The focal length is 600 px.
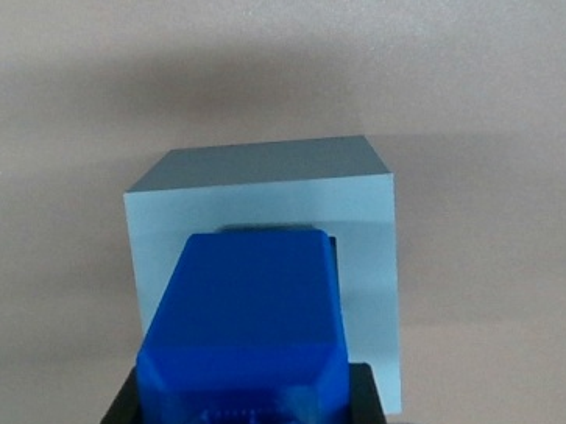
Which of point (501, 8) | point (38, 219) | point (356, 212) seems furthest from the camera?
point (38, 219)

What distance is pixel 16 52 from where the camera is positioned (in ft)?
0.878

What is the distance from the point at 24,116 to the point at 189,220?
0.401 feet

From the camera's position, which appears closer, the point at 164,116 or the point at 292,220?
the point at 292,220

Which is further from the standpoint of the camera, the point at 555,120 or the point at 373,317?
the point at 555,120

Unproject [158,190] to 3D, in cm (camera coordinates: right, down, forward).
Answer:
(-4.2, -0.7, 20.2)

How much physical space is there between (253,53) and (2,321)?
0.182 metres

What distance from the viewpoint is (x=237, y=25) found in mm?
263

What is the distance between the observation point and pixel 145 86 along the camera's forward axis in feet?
0.889

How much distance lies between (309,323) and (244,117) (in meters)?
0.153

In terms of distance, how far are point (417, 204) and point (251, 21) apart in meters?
0.114

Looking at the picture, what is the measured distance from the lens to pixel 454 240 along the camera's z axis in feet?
0.948

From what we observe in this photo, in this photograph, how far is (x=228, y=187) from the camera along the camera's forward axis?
0.657 feet

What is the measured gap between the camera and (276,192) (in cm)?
20.0

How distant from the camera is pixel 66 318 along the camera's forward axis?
0.303m

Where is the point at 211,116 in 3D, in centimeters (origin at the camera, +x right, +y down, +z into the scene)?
(-3.3, -4.4, 27.5)

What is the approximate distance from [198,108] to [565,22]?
0.169 meters

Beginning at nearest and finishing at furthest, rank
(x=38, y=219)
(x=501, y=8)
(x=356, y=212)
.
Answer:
(x=356, y=212) → (x=501, y=8) → (x=38, y=219)

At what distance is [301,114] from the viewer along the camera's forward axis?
0.273 metres

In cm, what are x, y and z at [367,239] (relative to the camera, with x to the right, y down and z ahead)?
(2.8, 0.9, 20.4)

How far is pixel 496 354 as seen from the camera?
12.00 inches

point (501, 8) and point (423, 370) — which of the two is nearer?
point (501, 8)
